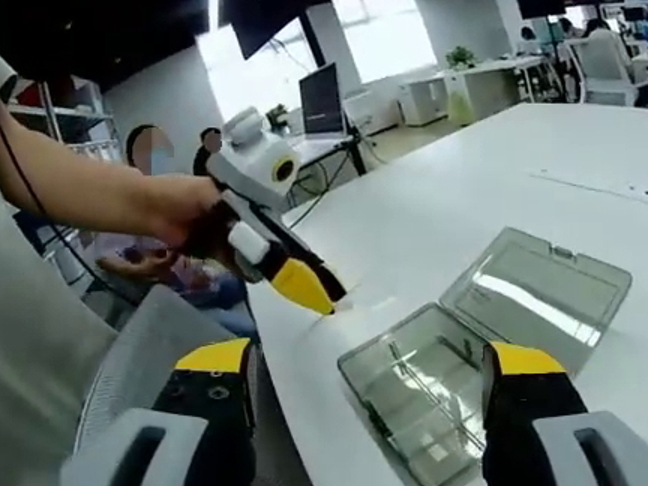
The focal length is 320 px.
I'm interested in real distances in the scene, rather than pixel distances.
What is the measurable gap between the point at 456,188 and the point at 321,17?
13.688 feet

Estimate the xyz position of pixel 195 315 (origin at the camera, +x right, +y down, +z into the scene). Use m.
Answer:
(-0.163, 0.095, 0.372)

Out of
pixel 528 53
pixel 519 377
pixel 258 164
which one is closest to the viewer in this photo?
pixel 519 377

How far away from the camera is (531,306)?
24.2 centimetres

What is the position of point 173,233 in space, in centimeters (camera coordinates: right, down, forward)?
(-14.9, -0.6, 28.7)

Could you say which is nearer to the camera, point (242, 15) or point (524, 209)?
point (524, 209)

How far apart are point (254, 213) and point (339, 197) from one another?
57.2 centimetres

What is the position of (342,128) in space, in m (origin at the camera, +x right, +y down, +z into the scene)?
(0.053, -0.341, 0.898)

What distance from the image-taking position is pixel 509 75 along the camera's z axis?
3140 mm

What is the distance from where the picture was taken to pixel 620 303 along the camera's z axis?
6.71 inches

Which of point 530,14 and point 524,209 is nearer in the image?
point 524,209

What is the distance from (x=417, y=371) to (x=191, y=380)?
26.6cm

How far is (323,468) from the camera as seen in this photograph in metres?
0.24

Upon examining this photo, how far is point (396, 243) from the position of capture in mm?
528

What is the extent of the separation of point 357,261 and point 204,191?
31.5 centimetres

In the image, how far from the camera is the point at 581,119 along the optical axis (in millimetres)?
666

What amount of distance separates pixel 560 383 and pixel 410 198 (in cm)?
63.1

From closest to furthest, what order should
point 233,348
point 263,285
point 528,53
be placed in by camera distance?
point 233,348 → point 263,285 → point 528,53

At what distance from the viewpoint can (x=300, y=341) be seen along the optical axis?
409 mm

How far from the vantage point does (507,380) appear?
0.07 metres

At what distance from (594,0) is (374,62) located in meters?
3.15

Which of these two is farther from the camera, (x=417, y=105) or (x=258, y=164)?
(x=417, y=105)

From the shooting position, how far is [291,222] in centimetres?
81.3
